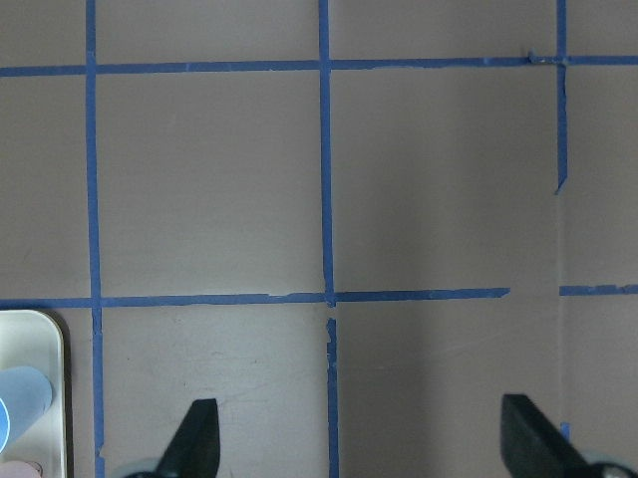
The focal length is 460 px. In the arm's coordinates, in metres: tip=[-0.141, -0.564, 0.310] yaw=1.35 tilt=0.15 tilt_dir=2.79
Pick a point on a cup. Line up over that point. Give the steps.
Cup: at (25, 388)
Spot straight below the gripper: (331, 308)
Offset right in the image ≈ -0.288 m
Offset up in the image ≈ -0.066 m
Image right, in the arm's axes = (cos(yaw), sin(yaw)) = (cos(1.35), sin(1.35)) = (0.219, 0.976)
Image up, in the arm's axes = (-sin(yaw), cos(yaw)) = (-0.976, 0.219)
Move = offset right × image right + offset up × image up = -0.288 × (0.219, 0.976) + (-0.066) × (-0.976, 0.219) = (0.001, -0.296) m
Target = tip + move = (-0.141, -0.564) + (0.001, -0.296) = (-0.140, -0.860) m
Distance to move = √(0.001² + (-0.296)²) = 0.296 m
Lined up to begin with (within 0.02 m)? 0.296 ≥ 0.02, so no
